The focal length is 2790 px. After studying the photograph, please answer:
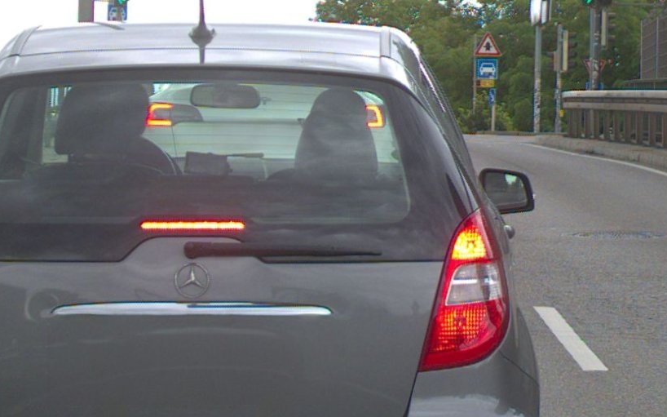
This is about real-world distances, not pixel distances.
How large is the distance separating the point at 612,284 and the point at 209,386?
11.2m

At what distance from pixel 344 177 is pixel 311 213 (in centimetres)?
74

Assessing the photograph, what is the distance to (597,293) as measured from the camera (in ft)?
56.5

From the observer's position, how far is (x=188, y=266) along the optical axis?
681 centimetres

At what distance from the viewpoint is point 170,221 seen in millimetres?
6852

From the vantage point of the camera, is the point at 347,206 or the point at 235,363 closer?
the point at 235,363

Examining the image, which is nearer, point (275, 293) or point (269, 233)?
point (275, 293)

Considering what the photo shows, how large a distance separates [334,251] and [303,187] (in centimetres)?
87

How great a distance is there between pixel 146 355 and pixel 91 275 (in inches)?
9.9

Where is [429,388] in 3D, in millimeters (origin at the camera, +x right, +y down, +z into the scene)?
(233, 435, 6805)

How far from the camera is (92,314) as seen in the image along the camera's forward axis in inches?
269

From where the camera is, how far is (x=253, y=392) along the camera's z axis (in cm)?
682

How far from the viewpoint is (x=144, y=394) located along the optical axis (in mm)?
6825

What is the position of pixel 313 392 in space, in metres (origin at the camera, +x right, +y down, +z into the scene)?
(-0.05, 0.45, 6.87)

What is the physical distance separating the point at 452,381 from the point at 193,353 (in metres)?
0.63

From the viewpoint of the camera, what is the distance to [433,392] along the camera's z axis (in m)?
6.84

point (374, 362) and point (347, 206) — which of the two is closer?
point (374, 362)

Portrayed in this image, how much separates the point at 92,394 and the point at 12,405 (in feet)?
0.65

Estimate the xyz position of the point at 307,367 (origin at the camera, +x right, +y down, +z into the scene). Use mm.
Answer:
(-63, 387, 6888)

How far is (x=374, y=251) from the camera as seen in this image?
6803mm

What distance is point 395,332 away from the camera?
6.83m
